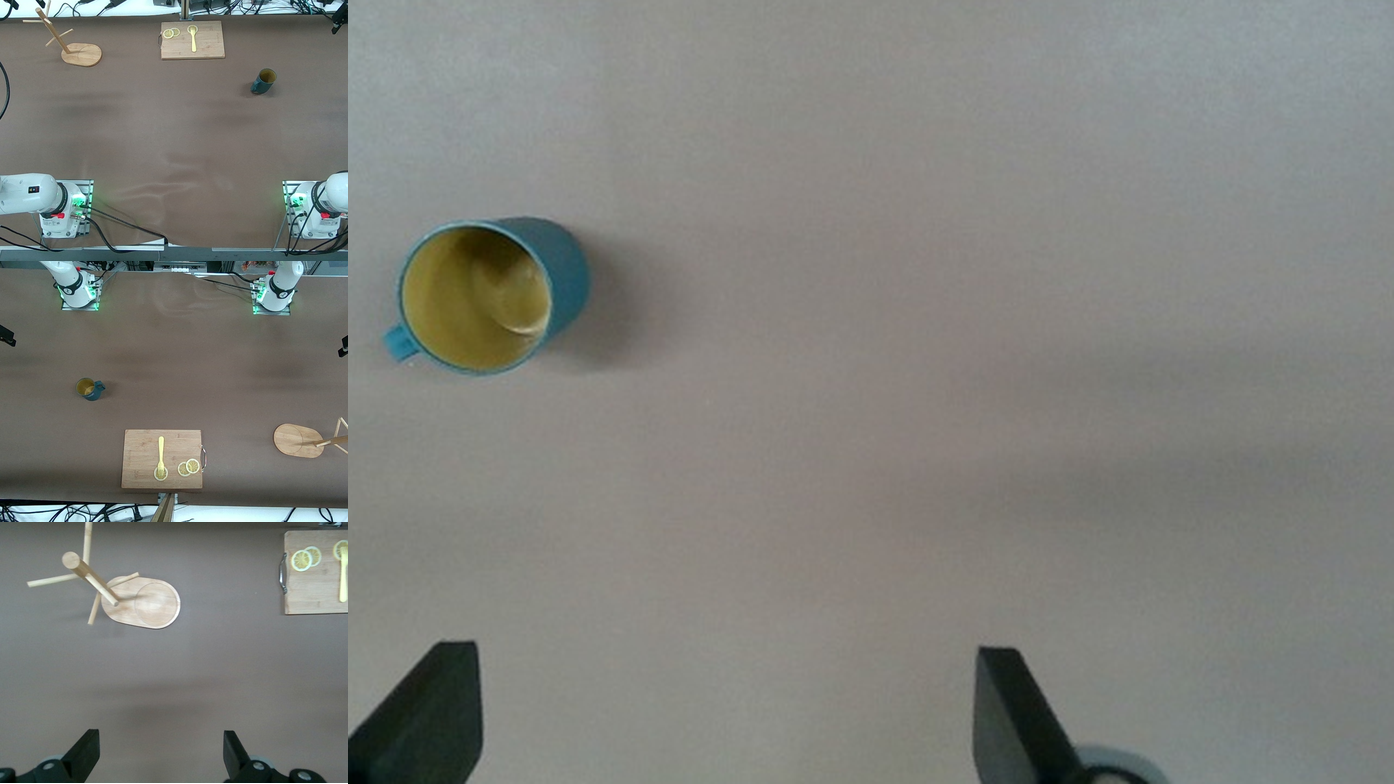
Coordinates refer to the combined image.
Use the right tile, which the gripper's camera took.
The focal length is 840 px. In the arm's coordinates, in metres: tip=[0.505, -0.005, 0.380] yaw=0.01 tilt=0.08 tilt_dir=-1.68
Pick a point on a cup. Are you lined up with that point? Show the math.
Cup: at (491, 299)
Where the gripper would land: (775, 335)
Gap right in the image ≈ -0.178 m
Gap up in the image ≈ 0.027 m
Image right, in the arm's axes = (cos(yaw), sin(yaw)) = (cos(0.01), sin(0.01)) = (1.000, 0.010)
Image up, in the arm's axes = (-sin(yaw), cos(yaw)) = (-0.010, 1.000)
Move = gap right × image right + gap up × image up = -0.178 × (1.000, 0.010) + 0.027 × (-0.010, 1.000) = (-0.178, 0.025) m
Goal = tip + move = (0.505, -0.005) + (-0.178, 0.025) = (0.327, 0.020) m
Length of the move = √((-0.178)² + 0.025²) = 0.180 m
Lined up (within 0.02 m)? 0.180 ≥ 0.02, so no
